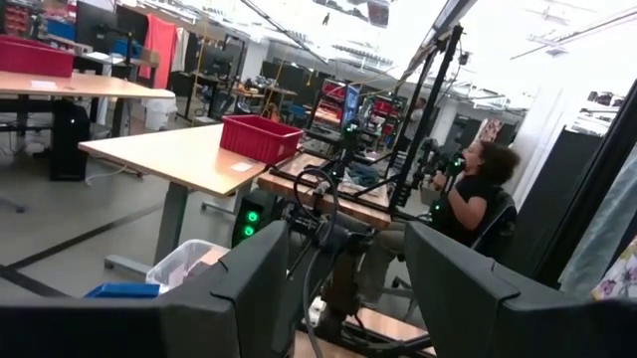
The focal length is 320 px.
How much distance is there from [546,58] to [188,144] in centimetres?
537.6

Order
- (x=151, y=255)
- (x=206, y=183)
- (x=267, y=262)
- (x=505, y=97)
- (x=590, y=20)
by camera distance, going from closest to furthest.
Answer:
(x=267, y=262)
(x=206, y=183)
(x=151, y=255)
(x=590, y=20)
(x=505, y=97)

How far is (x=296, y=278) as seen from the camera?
413 millimetres

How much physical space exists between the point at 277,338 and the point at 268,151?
190.2 centimetres

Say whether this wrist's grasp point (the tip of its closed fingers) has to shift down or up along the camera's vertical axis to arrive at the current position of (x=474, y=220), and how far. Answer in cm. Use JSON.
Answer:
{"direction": "down", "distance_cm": 22.1}

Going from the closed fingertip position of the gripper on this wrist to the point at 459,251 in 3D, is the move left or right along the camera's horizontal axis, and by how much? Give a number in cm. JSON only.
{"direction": "right", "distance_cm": 2.5}

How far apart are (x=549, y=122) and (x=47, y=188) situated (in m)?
5.885

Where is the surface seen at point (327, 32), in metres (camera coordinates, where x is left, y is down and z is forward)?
(-0.129, -2.624, 5.635)

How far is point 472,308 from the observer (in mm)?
67

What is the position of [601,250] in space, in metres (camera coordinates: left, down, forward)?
(-2.346, 0.571, 2.660)

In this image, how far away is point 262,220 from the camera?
7.990ft

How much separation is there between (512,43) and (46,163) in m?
6.255

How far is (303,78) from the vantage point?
553.3cm

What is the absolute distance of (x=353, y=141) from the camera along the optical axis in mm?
1893

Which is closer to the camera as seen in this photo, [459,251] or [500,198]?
[459,251]

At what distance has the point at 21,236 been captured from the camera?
2.136 m

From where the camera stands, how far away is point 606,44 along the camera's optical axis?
4.033m

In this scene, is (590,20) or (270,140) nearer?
(270,140)

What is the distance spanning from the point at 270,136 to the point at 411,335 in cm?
159.8

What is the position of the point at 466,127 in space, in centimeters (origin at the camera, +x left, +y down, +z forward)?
(-232.8, -86.3, 513.0)

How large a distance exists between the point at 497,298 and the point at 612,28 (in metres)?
5.585

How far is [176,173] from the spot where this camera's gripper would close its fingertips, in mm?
1620

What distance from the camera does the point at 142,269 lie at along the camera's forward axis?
6.645ft

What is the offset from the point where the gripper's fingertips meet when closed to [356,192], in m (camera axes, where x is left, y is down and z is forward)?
(-0.214, 0.047, 1.890)

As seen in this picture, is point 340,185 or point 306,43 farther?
point 306,43

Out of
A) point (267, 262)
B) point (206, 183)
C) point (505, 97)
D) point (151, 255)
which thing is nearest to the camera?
point (267, 262)

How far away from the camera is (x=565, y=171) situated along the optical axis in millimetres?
3362
